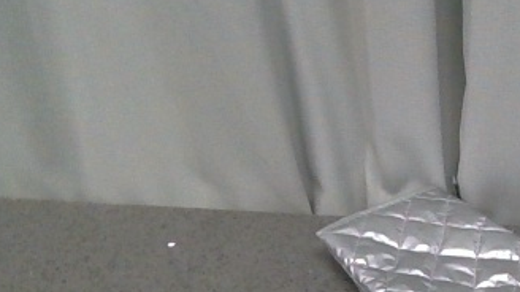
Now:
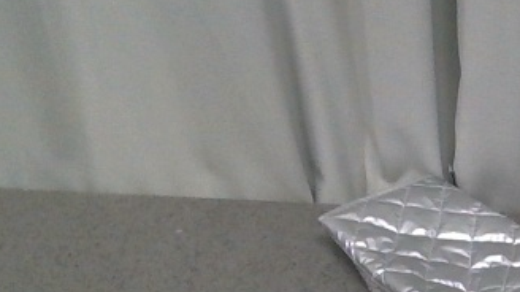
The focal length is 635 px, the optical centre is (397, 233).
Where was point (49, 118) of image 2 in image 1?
[38, 125]
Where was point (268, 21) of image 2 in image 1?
[265, 27]
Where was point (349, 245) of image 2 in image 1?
[348, 262]
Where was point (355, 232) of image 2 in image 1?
[355, 248]
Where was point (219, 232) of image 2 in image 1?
[213, 245]
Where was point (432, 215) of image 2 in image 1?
[435, 229]
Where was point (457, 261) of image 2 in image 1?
[461, 279]
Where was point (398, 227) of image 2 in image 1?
[400, 243]
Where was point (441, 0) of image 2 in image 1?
[446, 6]
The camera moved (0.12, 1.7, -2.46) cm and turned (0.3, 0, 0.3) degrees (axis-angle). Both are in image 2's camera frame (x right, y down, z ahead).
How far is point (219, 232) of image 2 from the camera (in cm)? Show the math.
In image 1: (213, 245)
Lens distortion: small
With the camera's turn undone = (213, 245) rotated by (-0.3, 0, -0.3) degrees = (213, 249)
Disparity in y = 249 - 232 = 17 px
Pixels from centre = 249 - 233 = 16 px
Depth = (focal length × move down - pixels from centre × move ahead) / disparity = (635 × 1.7 - 16 × (-2.46)) / 17 = (1079.5 - (-39.36)) / 17 = 1118.86 / 17 = 65.8 cm
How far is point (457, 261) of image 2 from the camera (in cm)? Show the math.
In image 1: (461, 279)
Lens distortion: small
With the camera's turn undone = (461, 279) rotated by (-0.3, 0, -0.3) degrees = (461, 282)
Disparity in y = 282 - 261 = 21 px
Pixels from centre = 282 - 233 = 49 px
Depth = (focal length × move down - pixels from centre × move ahead) / disparity = (635 × 1.7 - 49 × (-2.46)) / 21 = (1079.5 - (-120.54)) / 21 = 1200.04 / 21 = 57.1 cm
